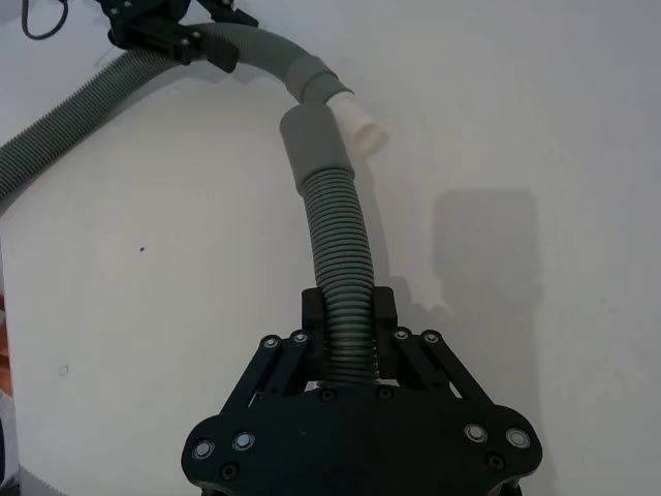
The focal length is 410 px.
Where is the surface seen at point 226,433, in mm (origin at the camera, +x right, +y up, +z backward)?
(-26, -45, -99)

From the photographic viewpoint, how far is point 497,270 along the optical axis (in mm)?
191

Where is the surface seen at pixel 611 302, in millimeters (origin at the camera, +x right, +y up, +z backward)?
(124, -24, -178)

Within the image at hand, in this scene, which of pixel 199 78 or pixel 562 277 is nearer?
pixel 562 277

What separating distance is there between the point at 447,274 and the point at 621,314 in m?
0.075

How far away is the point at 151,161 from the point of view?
263mm

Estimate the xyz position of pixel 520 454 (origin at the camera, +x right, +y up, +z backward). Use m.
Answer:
(0.044, -0.048, -0.093)

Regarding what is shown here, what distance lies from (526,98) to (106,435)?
0.281m

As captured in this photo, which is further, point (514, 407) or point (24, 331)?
point (24, 331)

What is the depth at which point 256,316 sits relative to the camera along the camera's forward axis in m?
0.195

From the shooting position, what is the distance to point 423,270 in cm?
19.7

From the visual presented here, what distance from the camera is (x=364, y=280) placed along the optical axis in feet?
0.546

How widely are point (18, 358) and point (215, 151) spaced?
6.20 inches

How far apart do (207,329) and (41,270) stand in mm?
117

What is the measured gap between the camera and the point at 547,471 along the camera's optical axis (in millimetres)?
156

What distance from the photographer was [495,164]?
21.9 centimetres

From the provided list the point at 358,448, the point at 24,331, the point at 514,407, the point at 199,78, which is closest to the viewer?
the point at 358,448

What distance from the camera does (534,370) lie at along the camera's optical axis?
171mm

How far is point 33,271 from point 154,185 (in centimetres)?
8.4

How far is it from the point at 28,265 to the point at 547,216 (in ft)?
0.951

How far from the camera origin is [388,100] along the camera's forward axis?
0.838 feet

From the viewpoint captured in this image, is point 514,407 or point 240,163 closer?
point 514,407

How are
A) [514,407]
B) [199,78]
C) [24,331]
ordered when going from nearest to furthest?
1. [514,407]
2. [24,331]
3. [199,78]
